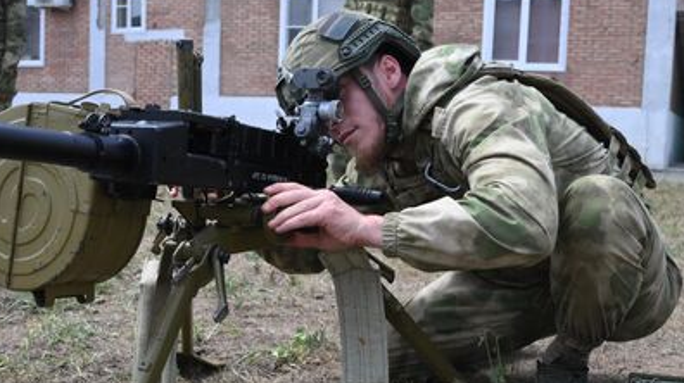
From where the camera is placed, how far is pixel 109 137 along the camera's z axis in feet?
6.05

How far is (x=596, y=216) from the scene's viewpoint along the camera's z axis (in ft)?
7.65

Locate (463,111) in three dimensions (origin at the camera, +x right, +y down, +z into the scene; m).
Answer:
(0.31, -0.21, 2.23)

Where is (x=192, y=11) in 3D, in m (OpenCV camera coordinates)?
(-3.29, -3.98, 19.59)

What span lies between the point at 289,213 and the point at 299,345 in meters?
1.51

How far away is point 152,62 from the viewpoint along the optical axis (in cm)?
2029

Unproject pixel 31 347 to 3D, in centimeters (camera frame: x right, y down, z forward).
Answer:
(-120, 61, 344)

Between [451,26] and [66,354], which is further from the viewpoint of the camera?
[451,26]

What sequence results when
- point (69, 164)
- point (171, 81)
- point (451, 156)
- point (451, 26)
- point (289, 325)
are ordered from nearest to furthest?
point (69, 164) → point (451, 156) → point (289, 325) → point (451, 26) → point (171, 81)

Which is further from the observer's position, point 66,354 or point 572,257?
point 66,354

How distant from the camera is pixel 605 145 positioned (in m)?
2.74

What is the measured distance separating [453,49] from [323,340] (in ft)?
5.04

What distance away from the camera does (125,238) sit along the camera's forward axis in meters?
2.17

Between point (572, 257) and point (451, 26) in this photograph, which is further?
point (451, 26)

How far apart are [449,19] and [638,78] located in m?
3.78

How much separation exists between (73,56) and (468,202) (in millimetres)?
20578

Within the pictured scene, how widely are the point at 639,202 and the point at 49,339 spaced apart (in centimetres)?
233

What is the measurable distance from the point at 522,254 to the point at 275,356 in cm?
160

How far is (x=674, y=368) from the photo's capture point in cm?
339

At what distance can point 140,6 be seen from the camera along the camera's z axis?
20314 mm

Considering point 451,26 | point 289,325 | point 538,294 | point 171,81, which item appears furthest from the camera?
point 171,81

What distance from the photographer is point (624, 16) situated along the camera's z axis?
52.0 ft

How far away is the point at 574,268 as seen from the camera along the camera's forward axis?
2.41 meters
